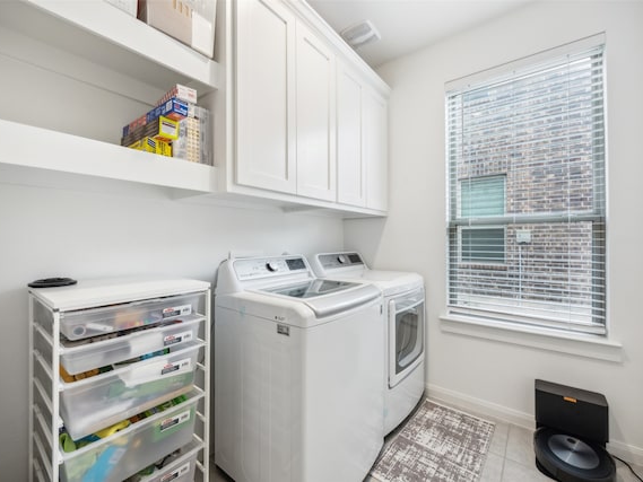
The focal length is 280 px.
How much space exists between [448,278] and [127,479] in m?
2.12

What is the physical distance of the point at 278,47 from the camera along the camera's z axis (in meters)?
1.45

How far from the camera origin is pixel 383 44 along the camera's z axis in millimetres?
2250

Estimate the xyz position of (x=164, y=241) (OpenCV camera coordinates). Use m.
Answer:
(-0.81, 0.00, 1.48)

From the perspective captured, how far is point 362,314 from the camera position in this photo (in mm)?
1401

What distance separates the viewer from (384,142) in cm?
243

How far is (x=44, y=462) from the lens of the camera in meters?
1.00

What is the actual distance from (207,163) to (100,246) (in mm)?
596

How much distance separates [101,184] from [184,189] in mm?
324

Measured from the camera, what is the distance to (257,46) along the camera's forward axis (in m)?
1.35

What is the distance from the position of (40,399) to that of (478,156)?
2730 millimetres

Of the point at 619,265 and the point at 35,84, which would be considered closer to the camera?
the point at 35,84

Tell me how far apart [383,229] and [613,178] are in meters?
1.47

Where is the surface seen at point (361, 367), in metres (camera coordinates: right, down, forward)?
(0.20, 0.62, 1.39)

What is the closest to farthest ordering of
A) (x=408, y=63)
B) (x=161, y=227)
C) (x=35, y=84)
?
(x=35, y=84), (x=161, y=227), (x=408, y=63)

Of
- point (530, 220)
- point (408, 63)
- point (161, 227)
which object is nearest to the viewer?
point (161, 227)

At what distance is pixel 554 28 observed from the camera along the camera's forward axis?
1768 mm

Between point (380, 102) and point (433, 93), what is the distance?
16.4 inches

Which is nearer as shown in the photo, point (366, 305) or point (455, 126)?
point (366, 305)

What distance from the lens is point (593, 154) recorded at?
167cm

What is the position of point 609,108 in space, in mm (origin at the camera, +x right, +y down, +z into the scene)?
(1658, -760, 1603)

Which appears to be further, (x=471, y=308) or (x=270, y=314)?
(x=471, y=308)

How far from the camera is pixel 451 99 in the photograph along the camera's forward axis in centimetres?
220
